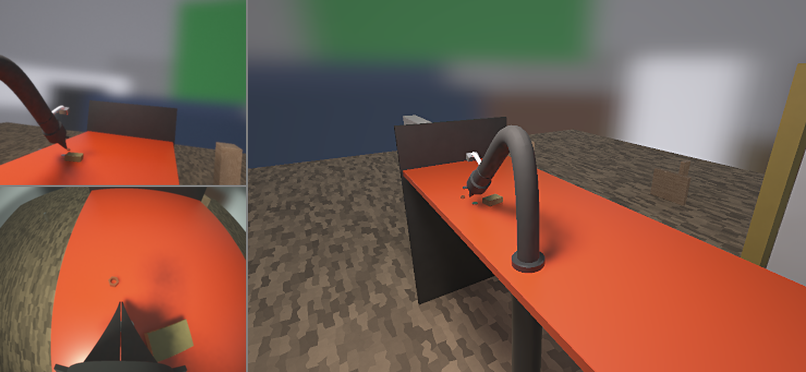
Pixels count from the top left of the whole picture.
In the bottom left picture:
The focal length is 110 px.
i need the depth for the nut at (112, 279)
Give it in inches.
7.6
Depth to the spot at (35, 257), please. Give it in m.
1.291
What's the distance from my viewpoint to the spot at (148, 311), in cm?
17.3
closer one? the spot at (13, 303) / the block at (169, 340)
block at (169, 340)
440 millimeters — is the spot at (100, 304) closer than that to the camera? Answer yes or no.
yes
